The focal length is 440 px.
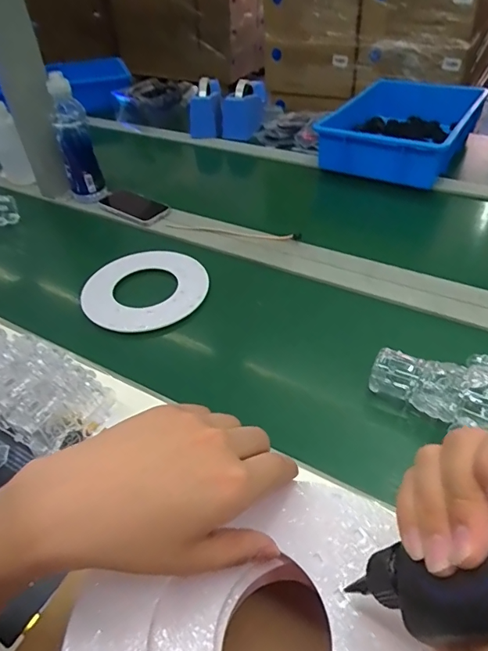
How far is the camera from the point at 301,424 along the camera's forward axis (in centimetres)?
80.7

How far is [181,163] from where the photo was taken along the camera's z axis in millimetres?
1314

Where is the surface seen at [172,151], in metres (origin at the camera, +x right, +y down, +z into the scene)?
(-0.203, -0.493, 1.258)

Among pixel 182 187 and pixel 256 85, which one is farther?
pixel 182 187

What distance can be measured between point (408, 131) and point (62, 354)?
3.450ft

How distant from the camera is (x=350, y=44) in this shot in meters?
1.782

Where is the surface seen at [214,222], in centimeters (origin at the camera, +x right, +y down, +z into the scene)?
(-5.5, -19.3, 83.5)

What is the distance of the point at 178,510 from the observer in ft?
0.740

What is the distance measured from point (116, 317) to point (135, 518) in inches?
18.98

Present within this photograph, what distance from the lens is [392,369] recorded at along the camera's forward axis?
50.8 centimetres

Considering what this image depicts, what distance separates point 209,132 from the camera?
44.89 inches

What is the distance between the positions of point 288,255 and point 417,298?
0.217 meters

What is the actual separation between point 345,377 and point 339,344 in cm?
6.6

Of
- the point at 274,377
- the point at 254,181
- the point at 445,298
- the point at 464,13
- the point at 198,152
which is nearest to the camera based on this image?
the point at 445,298

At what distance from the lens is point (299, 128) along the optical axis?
1093 millimetres

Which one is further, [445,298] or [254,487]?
[445,298]

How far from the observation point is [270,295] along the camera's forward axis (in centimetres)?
70.1

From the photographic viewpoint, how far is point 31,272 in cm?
109.1

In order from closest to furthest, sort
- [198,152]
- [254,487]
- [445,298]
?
[254,487]
[445,298]
[198,152]

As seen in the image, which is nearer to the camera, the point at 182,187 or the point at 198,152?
the point at 198,152

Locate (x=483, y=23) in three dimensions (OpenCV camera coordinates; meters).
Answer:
(0.919, -1.159, 1.703)

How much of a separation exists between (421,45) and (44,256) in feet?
5.261

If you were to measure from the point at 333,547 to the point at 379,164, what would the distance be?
0.815m
